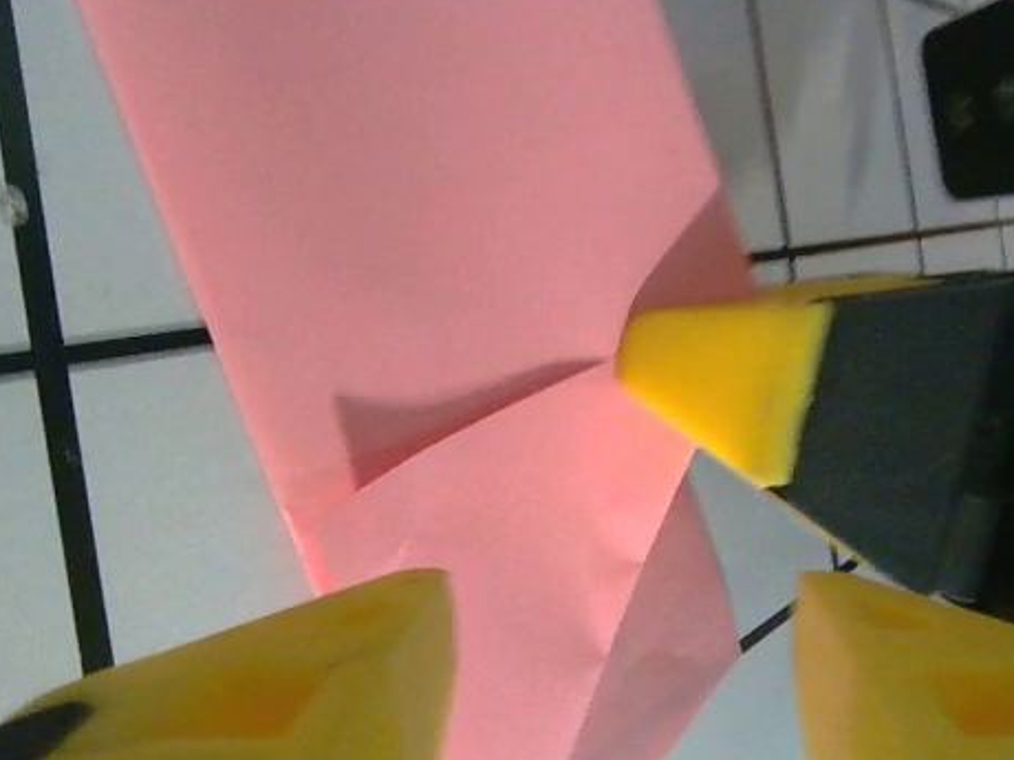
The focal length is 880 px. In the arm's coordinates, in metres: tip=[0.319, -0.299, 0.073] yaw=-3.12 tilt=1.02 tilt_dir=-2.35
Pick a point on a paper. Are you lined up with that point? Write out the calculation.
Paper: pixel (393, 69)
Going straight down, the gripper lands at: (283, 558)
Gap right in the picture ≈ 0.014 m
Gap up in the picture ≈ 0.087 m
Picture right, in the arm's axes = (cos(yaw), sin(yaw)) = (cos(-3.12), sin(-3.12)) = (-1.000, -0.022)
Picture up, in the arm's axes = (-sin(yaw), cos(yaw)) = (0.022, -1.000)
Move = gap right × picture right + gap up × picture up = 0.014 × (-1.000, -0.022) + 0.087 × (0.022, -1.000) = (-0.012, -0.087) m
Target = tip + move = (0.319, -0.299) + (-0.012, -0.087) = (0.307, -0.386) m
Length of the move = √((-0.012)² + (-0.087)²) = 0.088 m
Lined up (within 0.02 m)? 0.088 ≥ 0.02, so no
